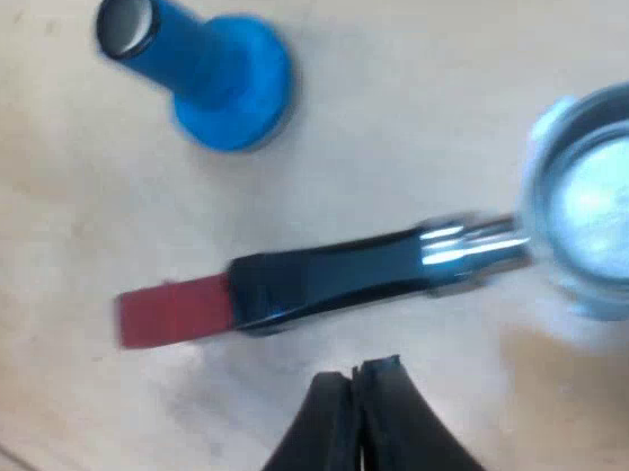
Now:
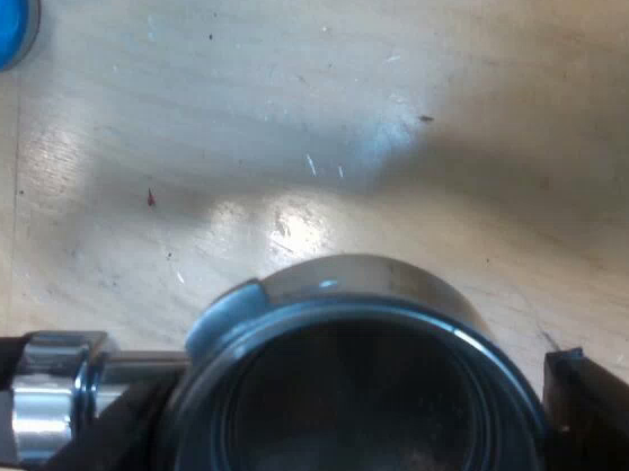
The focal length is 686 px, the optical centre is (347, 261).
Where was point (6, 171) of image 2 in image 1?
[223, 243]
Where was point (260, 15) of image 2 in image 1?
[498, 113]
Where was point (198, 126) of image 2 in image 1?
[417, 213]
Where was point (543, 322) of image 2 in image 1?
out of view
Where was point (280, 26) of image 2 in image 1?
[515, 124]
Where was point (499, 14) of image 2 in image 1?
out of view
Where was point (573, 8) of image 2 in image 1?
out of view
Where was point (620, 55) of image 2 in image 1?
out of view
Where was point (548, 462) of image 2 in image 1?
out of view
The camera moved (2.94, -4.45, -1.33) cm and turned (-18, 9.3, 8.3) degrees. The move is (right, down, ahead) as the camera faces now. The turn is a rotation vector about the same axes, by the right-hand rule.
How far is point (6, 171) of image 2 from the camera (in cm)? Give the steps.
Match in image 1: (223, 243)
Lens distortion: small
With the camera's turn undone = (223, 243) rotated by (18, -9.3, -8.3) degrees = (74, 42)
Disparity in y = 42 − 171 = -129 px
Pixels from centre = 42 − 261 = -219 px
Depth = (focal length × move down − pixels from centre × move ahead) / disparity = (686 × (-4.45) − (-219) × (-1.33)) / (-129) = (-3052.7 − 291.27) / (-129) = -3343.97 / (-129) = 25.9 cm
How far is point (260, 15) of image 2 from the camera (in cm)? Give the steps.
Match in image 1: (498, 113)
Lens distortion: small
With the camera's turn undone = (498, 113) rotated by (18, -9.3, -8.3) degrees = (354, -147)
Disparity in y = -147 − 15 = -162 px
Pixels from centre = -147 − 261 = -408 px
Depth = (focal length × move down − pixels from centre × move ahead) / disparity = (686 × (-4.45) − (-408) × (-1.33)) / (-162) = (-3052.7 − 542.64) / (-162) = -3595.34 / (-162) = 22.2 cm
